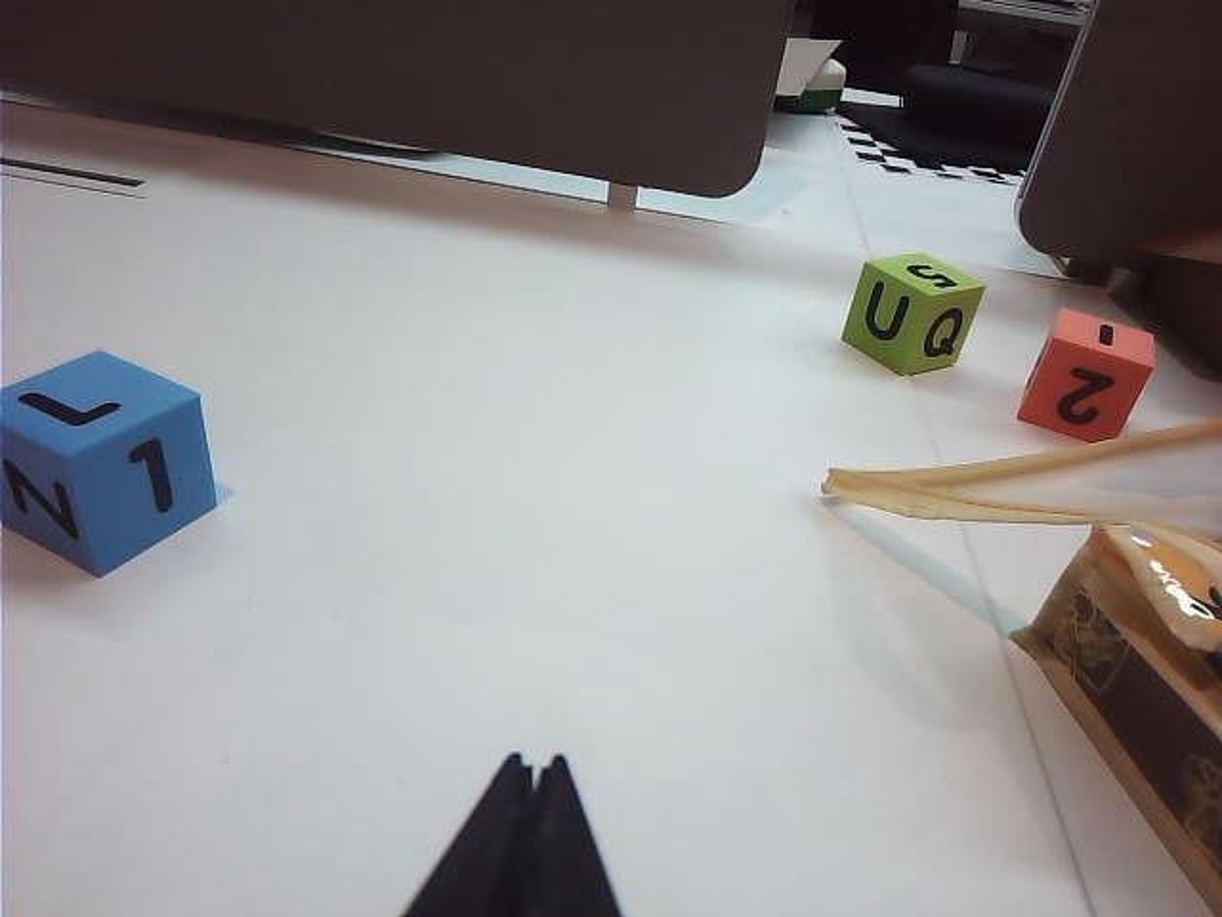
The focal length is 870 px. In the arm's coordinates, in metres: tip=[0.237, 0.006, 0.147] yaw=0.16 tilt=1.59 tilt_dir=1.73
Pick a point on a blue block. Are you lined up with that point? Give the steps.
Blue block: pixel (98, 459)
Going straight down, the gripper lands: below the picture
Offset right in the picture: about -0.151 m
Offset up in the picture: about 0.173 m
Picture right, in the arm's axes = (cos(yaw), sin(yaw)) = (cos(0.16), sin(0.16)) = (0.987, 0.159)
Picture up, in the arm's axes = (-sin(yaw), cos(yaw)) = (-0.159, 0.987)
Move = offset right * picture right + offset up * picture up = -0.151 * (0.987, 0.159) + 0.173 * (-0.159, 0.987) = (-0.177, 0.147) m
Goal = tip + move = (0.237, 0.006) + (-0.177, 0.147) = (0.060, 0.153) m
Distance to move = sqrt((-0.177)^2 + 0.147^2) = 0.230 m
Lined up (within 0.02 m)? 0.230 >= 0.02, so no
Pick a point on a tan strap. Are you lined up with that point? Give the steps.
Tan strap: pixel (917, 491)
Going straight down, the gripper lands: below the picture
Offset right in the picture: about 0.153 m
Offset up in the picture: about 0.267 m
Picture right, in the arm's axes = (cos(yaw), sin(yaw)) = (cos(0.16), sin(0.16)) = (0.987, 0.159)
Picture up, in the arm's axes = (-sin(yaw), cos(yaw)) = (-0.159, 0.987)
Move = offset right * picture right + offset up * picture up = 0.153 * (0.987, 0.159) + 0.267 * (-0.159, 0.987) = (0.109, 0.288) m
Goal = tip + move = (0.237, 0.006) + (0.109, 0.288) = (0.346, 0.294) m
Distance to move = sqrt(0.109^2 + 0.288^2) = 0.308 m
Lined up (within 0.02 m)? 0.308 >= 0.02, so no
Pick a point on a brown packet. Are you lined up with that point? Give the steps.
Brown packet: pixel (1146, 652)
Going straight down, the gripper lands: below the picture
Offset right in the picture: about 0.183 m
Offset up in the picture: about 0.144 m
Picture right, in the arm's axes = (cos(yaw), sin(yaw)) = (cos(0.16), sin(0.16)) = (0.987, 0.159)
Picture up, in the arm's axes = (-sin(yaw), cos(yaw)) = (-0.159, 0.987)
Move = offset right * picture right + offset up * picture up = 0.183 * (0.987, 0.159) + 0.144 * (-0.159, 0.987) = (0.158, 0.171) m
Goal = tip + move = (0.237, 0.006) + (0.158, 0.171) = (0.395, 0.177) m
Distance to move = sqrt(0.158^2 + 0.171^2) = 0.233 m
Lined up (within 0.02 m)? 0.233 >= 0.02, so no
